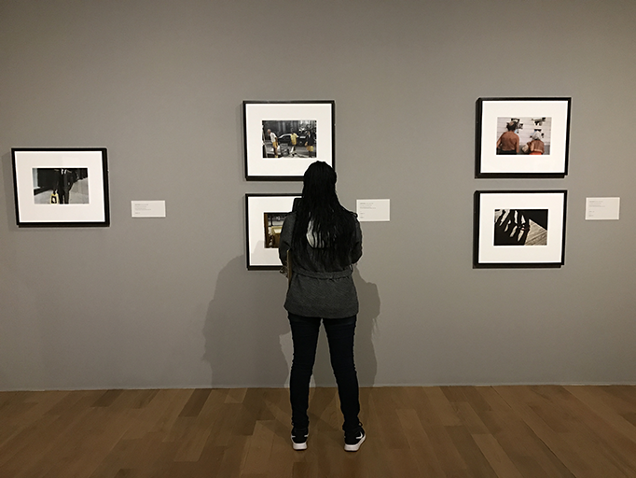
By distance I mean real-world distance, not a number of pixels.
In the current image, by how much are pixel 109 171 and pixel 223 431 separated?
197 centimetres

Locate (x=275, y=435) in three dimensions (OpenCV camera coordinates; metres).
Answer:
(-0.25, 1.18, 2.77)

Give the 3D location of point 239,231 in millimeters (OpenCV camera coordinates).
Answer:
(-575, -58, 3377)

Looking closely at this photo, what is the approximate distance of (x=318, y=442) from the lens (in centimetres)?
269

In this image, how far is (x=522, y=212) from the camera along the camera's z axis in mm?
3352

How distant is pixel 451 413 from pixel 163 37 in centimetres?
323

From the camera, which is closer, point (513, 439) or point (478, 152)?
point (513, 439)

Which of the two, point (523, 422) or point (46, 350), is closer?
point (523, 422)

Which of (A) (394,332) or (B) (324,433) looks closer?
(B) (324,433)

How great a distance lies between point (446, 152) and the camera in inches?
132

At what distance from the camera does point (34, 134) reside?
3.30 m

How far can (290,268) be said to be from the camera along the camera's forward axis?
8.61 feet

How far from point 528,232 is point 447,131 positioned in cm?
95

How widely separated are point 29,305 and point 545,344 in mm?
3838

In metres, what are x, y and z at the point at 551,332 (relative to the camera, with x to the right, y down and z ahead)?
(1.74, 0.70, 3.46)

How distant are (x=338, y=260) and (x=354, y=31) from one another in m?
1.75

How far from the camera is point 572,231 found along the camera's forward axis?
3.39m

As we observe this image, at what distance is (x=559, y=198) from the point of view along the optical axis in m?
3.35

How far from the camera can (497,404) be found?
10.3ft

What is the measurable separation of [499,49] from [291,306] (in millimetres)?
2345

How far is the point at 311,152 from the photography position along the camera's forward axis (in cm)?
329
